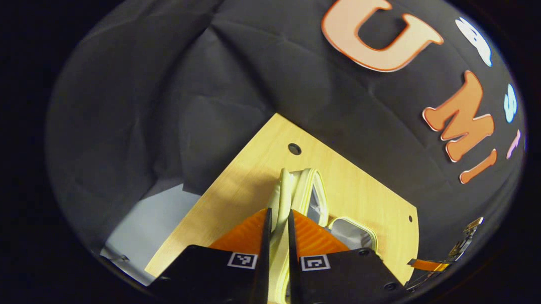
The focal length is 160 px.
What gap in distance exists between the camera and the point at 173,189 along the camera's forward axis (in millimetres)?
1098

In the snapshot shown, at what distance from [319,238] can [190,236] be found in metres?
0.319

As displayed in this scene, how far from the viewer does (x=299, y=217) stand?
0.415 ft

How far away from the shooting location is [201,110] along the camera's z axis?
68.5 cm

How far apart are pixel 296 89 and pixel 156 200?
127.2cm

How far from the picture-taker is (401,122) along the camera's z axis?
423 millimetres

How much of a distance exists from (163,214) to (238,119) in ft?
3.283

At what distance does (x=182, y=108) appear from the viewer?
0.678 metres

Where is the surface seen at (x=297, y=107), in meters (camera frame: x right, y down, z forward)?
(0.101, -0.195, 0.586)

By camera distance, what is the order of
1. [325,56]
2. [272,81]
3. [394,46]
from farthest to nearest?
1. [272,81]
2. [325,56]
3. [394,46]

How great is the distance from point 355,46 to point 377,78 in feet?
0.444

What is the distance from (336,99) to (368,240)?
57.2 centimetres

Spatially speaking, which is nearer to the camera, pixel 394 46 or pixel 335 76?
pixel 394 46

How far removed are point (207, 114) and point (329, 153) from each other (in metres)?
0.603

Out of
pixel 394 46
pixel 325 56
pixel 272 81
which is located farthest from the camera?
pixel 272 81

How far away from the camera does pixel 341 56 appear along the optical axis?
1.207 ft

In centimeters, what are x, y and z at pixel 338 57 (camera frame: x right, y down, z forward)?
(20.1, -32.2, 37.4)

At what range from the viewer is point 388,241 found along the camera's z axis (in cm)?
47.7

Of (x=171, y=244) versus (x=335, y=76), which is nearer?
(x=171, y=244)

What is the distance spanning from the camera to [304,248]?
0.082 metres

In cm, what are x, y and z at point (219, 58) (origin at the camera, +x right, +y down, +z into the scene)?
(-21.1, -41.4, 51.3)

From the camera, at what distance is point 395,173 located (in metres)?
0.598

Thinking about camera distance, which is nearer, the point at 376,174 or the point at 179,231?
the point at 179,231
